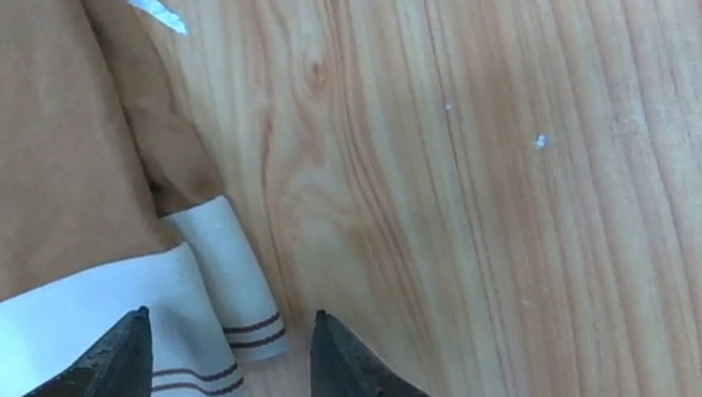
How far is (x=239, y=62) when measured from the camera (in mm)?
138

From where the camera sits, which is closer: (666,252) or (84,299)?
(666,252)

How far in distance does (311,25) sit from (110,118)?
0.154 ft

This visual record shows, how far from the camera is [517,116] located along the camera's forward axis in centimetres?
13.1

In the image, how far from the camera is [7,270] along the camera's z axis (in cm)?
15.7

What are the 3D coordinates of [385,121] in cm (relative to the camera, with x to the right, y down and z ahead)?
(0.6, -1.4, 13.6)

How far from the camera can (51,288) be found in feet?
0.519

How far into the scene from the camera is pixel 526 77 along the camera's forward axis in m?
0.128

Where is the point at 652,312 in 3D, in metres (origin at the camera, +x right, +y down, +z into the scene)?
(0.054, 0.021, 0.136)

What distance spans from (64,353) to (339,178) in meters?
0.081

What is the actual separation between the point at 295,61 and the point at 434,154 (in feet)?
0.103

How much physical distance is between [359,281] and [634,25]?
0.218 feet

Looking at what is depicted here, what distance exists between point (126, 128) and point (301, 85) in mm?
40

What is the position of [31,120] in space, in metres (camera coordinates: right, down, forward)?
(-0.070, -0.017, 0.147)

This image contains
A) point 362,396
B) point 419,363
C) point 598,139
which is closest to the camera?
point 362,396

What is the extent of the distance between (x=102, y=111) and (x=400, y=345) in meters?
0.079

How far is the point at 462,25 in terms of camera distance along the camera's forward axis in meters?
0.128

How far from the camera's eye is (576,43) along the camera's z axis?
0.125 metres

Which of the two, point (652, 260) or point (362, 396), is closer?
point (362, 396)

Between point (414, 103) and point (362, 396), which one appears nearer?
point (362, 396)

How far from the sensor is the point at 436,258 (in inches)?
5.58

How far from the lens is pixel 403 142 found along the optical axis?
0.446ft

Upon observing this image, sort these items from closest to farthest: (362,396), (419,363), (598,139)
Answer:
1. (362,396)
2. (598,139)
3. (419,363)
